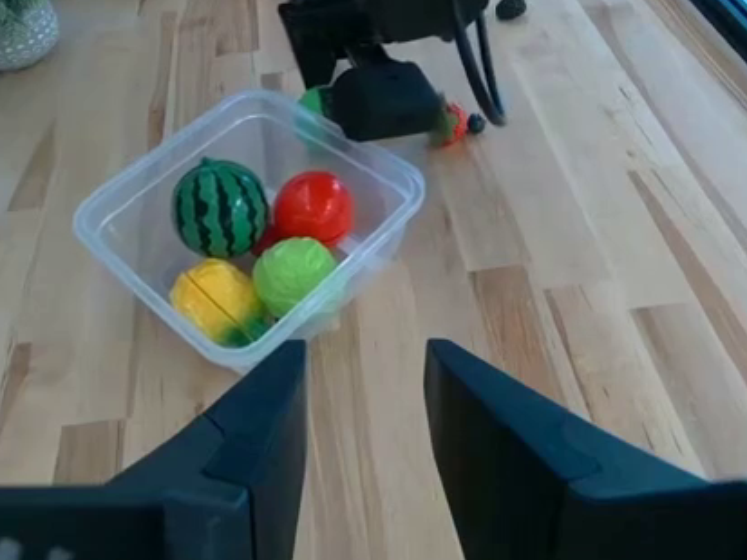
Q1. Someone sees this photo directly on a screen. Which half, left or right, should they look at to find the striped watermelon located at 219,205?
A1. left

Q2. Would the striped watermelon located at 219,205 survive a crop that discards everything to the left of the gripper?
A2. no

